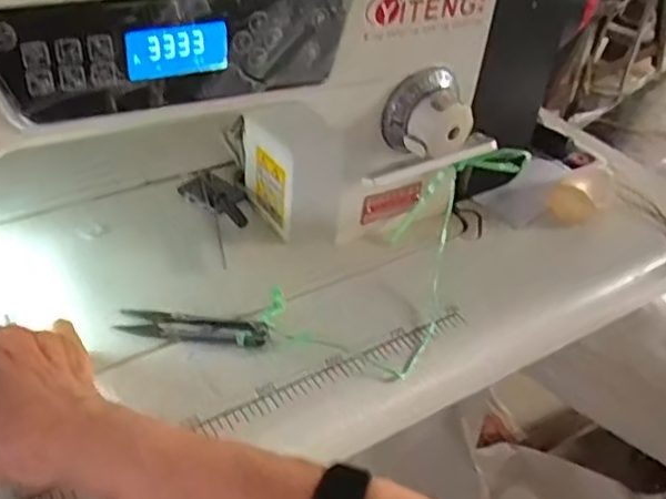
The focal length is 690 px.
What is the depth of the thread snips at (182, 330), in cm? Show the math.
Opposite edges: (113, 326), (266, 342)
True size ≈ 10.0 cm
Apparent size = √((266 − 113)² + (342 − 326)²) = 154 px
Distance = focal length × true size ÷ apparent size = 690 × 10.0 ÷ 154 = 44.8 cm
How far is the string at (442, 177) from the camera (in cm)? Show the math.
Opposite edges: (292, 340), (528, 151)
True size ≈ 21.4 cm
Apparent size = √((528 − 292)² + (340 − 151)²) = 302 px
Distance = focal length × true size ÷ apparent size = 690 × 21.4 ÷ 302 = 48.9 cm
